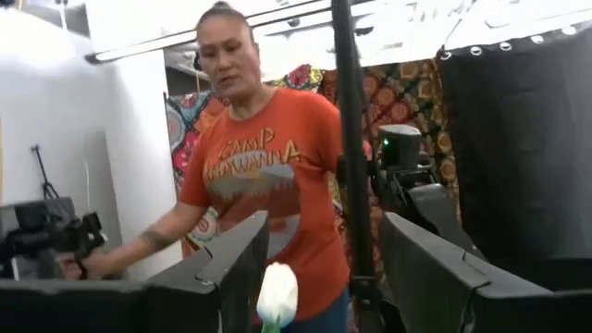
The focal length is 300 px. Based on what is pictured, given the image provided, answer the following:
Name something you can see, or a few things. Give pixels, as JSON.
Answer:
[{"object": "orange shirt", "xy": [269, 166]}]

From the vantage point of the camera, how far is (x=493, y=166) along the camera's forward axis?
1886 mm

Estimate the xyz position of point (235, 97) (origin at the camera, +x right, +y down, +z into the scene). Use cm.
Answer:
(-16.6, -18.9, 78.6)

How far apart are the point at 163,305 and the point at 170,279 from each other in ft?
0.091

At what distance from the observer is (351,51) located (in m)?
0.311

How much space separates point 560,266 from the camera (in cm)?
188.9

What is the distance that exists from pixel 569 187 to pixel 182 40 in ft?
9.345

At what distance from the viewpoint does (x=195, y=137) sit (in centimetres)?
216.9

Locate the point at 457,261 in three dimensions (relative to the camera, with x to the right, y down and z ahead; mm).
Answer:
(35, 20, 66)

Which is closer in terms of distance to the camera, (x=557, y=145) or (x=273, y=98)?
(x=273, y=98)

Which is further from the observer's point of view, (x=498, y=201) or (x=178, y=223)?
(x=498, y=201)

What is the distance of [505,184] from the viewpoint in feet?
6.197

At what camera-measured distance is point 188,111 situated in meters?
2.174

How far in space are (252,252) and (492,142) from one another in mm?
2182

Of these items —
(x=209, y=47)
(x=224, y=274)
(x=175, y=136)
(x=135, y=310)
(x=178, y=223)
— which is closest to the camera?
(x=135, y=310)

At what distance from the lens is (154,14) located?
258.0 centimetres

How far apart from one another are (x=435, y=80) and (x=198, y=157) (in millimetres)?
1660

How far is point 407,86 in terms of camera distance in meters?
1.945
